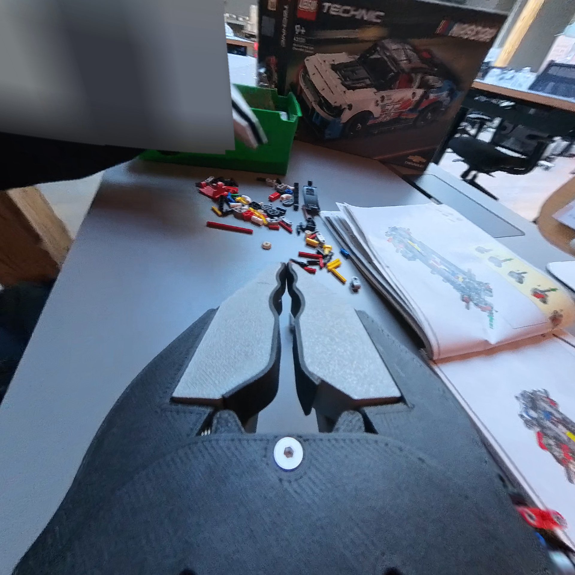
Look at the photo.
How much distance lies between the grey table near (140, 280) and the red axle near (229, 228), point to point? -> My estimate is 12.9 cm.
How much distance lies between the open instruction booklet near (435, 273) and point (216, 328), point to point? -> My estimate is 29.1 cm.
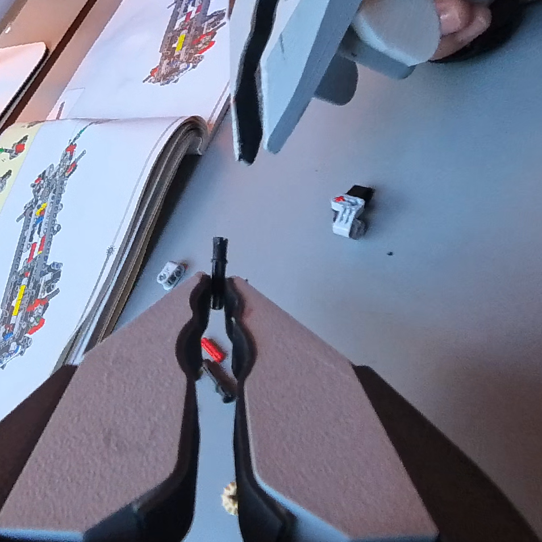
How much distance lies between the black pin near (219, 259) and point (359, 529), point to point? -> My estimate is 9.1 cm.
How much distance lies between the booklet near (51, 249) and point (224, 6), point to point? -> My estimate is 22.8 cm.
